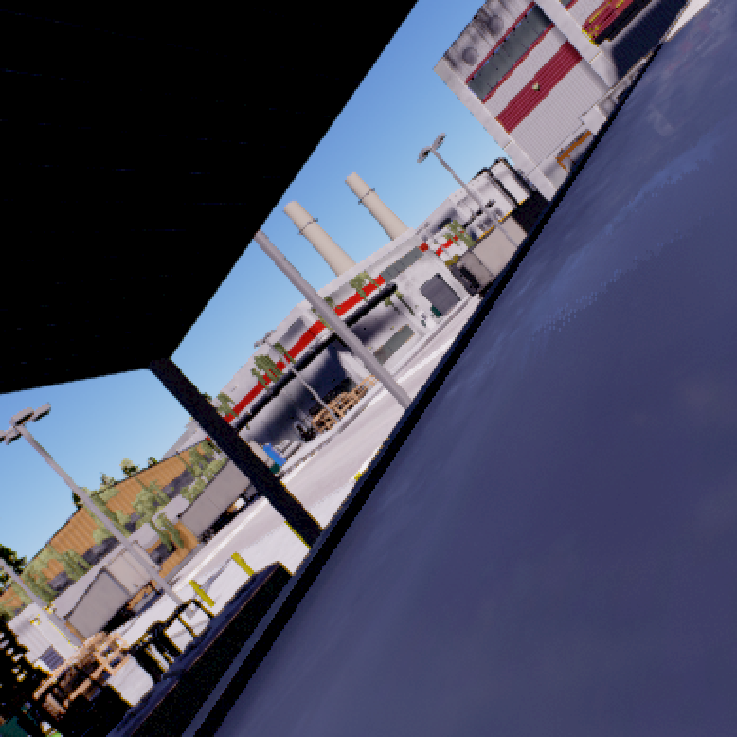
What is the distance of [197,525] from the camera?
203ft

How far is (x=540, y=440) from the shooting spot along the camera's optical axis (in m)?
0.76

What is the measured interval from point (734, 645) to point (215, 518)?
61814 mm

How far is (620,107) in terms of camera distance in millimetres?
3288

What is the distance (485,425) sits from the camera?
0.98 meters

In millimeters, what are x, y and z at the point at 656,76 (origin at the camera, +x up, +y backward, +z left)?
(1619, -3098, -1596)

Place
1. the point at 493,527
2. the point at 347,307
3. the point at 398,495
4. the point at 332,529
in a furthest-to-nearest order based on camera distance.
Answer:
1. the point at 347,307
2. the point at 332,529
3. the point at 398,495
4. the point at 493,527

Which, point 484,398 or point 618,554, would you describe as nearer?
point 618,554

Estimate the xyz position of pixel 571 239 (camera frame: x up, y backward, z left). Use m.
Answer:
(0.35, -1.57, -0.55)

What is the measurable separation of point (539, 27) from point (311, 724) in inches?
1696

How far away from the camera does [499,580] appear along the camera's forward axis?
60 cm

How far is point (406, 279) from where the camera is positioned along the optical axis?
70285mm

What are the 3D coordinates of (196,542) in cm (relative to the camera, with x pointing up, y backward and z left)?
(-1675, -6304, 1655)

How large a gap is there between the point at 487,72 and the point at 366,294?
30.1 metres

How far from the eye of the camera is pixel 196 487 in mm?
65036

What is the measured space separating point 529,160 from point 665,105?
42.1 meters

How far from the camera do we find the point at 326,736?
0.65 metres

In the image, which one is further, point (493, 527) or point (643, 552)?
point (493, 527)

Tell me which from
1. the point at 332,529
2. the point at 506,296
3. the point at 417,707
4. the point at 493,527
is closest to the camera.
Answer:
the point at 417,707

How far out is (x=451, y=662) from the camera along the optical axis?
0.56 meters

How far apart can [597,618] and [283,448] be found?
230 feet

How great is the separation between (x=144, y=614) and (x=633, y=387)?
44.8 meters
